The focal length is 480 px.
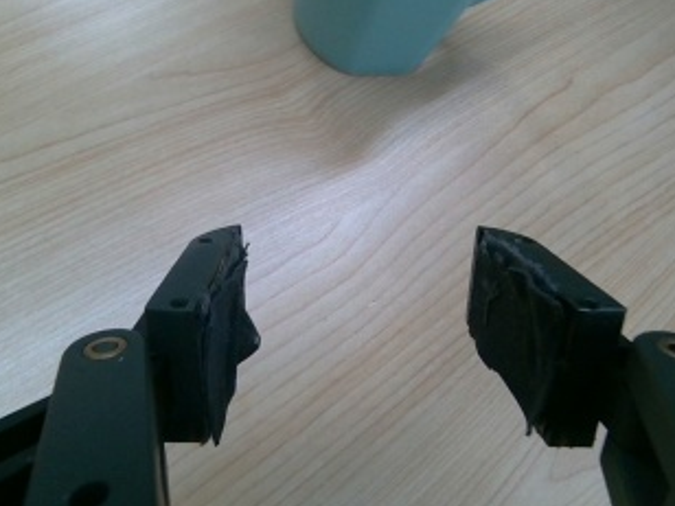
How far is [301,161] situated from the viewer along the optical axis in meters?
0.201

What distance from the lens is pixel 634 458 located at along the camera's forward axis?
6.8 cm

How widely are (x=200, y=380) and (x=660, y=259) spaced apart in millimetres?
237

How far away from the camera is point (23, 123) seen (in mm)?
176

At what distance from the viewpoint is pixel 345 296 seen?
0.187 meters

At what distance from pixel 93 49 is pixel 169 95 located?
0.124 feet

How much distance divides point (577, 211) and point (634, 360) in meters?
0.178

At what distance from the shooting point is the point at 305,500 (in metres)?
0.160

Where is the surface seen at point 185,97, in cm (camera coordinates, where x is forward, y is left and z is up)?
(19.7, 6.4, 6.6)

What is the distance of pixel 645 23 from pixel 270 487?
324mm

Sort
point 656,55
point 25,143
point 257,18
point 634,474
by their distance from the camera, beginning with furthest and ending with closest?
1. point 656,55
2. point 257,18
3. point 25,143
4. point 634,474

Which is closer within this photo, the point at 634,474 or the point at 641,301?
the point at 634,474

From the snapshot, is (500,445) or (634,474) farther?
(500,445)

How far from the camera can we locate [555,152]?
23.9cm

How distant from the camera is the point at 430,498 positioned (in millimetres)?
171

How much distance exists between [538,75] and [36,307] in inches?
10.00

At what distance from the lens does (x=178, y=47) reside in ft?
0.670

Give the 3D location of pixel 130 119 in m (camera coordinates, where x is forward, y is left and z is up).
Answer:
(0.188, 0.084, 0.054)

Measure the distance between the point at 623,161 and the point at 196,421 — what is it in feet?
0.824

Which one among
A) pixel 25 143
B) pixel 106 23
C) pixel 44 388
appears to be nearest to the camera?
pixel 44 388

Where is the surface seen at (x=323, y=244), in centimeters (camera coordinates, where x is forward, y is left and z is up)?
(19.2, 0.6, 0.4)

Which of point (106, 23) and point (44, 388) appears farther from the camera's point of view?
point (106, 23)

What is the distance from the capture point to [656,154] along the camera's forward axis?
0.255 meters
